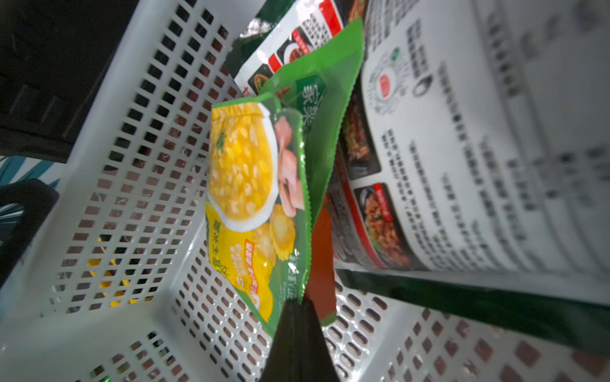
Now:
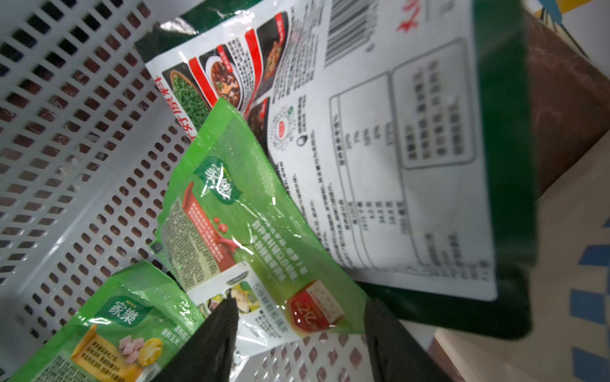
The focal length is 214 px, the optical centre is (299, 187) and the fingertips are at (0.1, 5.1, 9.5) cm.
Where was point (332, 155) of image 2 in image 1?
[489, 86]
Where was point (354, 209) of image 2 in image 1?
[549, 171]
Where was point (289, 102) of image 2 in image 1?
[392, 45]
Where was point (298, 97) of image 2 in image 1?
[406, 29]
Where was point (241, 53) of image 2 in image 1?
[317, 28]
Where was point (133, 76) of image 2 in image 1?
[222, 96]
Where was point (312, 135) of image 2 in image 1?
[441, 71]
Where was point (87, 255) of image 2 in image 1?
[208, 259]
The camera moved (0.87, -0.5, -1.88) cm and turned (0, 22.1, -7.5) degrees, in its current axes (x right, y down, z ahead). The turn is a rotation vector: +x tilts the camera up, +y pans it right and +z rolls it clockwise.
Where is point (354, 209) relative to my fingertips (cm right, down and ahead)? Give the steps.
Same point in image 1: (549, 171)
Lens distortion: small
Without the rotation = (549, 171) rotated by (0, -22.1, 7.5) degrees = (410, 195)
Shift in x = 410 − 354 = 56 px
Pixels from centre = 410 − 299 = 111 px
Depth = (focal length × move right − pixels from centre × move ahead) / shift = (214 × 0.87 − 111 × (-1.88)) / 56 = (186.18 − (-208.68)) / 56 = 394.86 / 56 = 7.1 cm
Right of the camera = (x − centre x) × depth / focal length = (354 − 299) × 7.1 / 214 = 1.8 cm
Down from the camera = (y − centre y) × depth / focal length = (209 − 187) × 7.1 / 214 = 0.7 cm
Offset = (right, down, depth) − fingertips = (1.8, 0.7, 7.1) − (0.1, 5.1, 9.5) = (1.7, -4.4, -2.4) cm
Would closing now pinch that exact spot? no
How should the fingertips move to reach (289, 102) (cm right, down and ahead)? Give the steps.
Same point in image 1: (392, 45)
Lens distortion: small
Without the rotation = (392, 45) rotated by (0, -22.1, 7.5) degrees = (320, 66)
Shift in y = 66 − 102 = -36 px
Pixels from centre = 66 − 187 = -121 px
Depth = (focal length × move down − pixels from centre × move ahead) / shift = (214 × (-0.5) − (-121) × (-1.88)) / (-36) = (-107 − 227.48) / (-36) = -334.48 / (-36) = 9.3 cm
Right of the camera ≈ -0.4 cm
Down from the camera ≈ -3.4 cm
Offset = (right, down, depth) − fingertips = (-0.4, -3.4, 9.3) − (0.1, 5.1, 9.5) = (-0.5, -8.5, -0.2) cm
Would closing now pinch that exact spot? no
